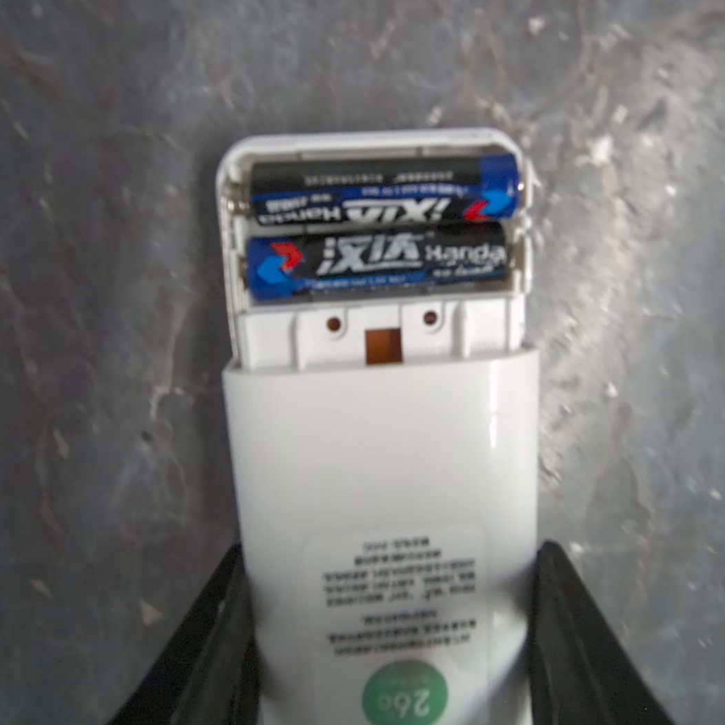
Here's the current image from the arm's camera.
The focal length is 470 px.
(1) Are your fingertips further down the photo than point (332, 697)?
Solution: No.
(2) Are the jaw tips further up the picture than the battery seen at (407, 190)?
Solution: No.
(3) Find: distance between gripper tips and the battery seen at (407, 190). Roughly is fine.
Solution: Roughly 0.07 m.
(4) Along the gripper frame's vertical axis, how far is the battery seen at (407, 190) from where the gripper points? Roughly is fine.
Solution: 0.07 m up.
